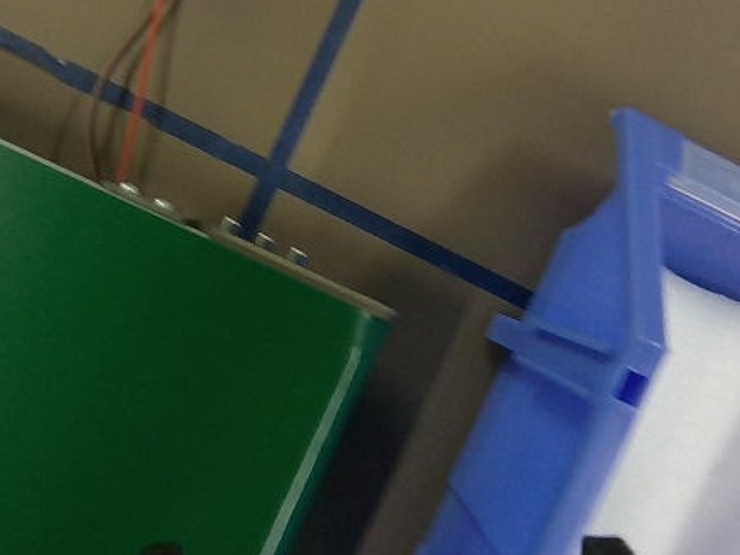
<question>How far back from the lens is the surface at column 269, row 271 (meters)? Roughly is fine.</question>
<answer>I'd say 0.31 meters.</answer>
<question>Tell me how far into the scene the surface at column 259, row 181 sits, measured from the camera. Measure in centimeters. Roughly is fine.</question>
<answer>It's roughly 38 centimeters from the lens.</answer>
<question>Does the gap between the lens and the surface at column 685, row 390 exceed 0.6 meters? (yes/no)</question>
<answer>No.</answer>
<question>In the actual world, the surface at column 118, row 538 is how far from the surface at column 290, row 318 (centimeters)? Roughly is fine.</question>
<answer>Straight line: 11 centimeters.</answer>
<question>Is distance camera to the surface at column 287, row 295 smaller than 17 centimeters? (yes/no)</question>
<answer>No.</answer>
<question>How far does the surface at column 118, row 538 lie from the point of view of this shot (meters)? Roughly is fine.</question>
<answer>Somewhere near 0.31 meters.</answer>
